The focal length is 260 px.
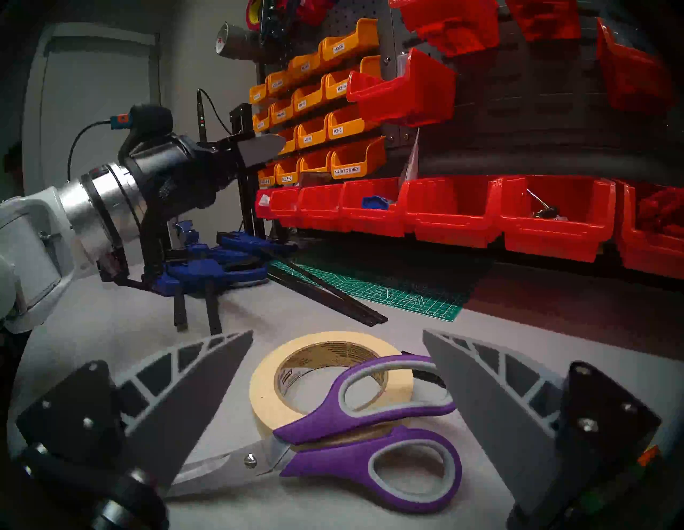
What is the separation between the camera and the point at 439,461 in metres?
0.133

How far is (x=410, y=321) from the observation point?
0.290 meters

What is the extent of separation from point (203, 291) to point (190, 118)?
5.580 ft

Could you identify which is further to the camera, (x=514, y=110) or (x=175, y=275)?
(x=175, y=275)

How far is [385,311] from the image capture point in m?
0.319

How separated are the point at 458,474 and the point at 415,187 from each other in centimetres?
28.3

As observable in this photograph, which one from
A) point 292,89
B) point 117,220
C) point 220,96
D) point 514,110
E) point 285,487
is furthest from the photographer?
point 220,96

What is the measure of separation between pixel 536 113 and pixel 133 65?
2525mm

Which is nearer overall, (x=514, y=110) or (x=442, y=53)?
(x=514, y=110)

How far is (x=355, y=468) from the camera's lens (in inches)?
4.48

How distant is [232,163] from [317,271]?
0.932ft

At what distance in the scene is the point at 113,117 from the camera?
197mm

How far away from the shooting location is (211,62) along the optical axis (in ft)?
4.055

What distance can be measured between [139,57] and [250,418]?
2592mm

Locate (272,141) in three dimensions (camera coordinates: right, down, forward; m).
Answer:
(-0.069, -0.129, 0.268)

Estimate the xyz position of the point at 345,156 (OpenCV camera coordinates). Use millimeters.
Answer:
(16, -221, 529)

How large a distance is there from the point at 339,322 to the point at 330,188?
27.4 centimetres

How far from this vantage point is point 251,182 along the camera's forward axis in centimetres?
63.4

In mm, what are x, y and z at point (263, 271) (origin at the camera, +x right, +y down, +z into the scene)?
(-127, 14, 439)

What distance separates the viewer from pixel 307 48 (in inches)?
22.84

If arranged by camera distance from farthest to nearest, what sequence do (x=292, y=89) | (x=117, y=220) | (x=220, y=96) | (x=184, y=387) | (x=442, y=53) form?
1. (x=220, y=96)
2. (x=292, y=89)
3. (x=442, y=53)
4. (x=117, y=220)
5. (x=184, y=387)

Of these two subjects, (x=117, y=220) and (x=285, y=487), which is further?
(x=117, y=220)

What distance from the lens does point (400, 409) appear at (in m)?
0.128
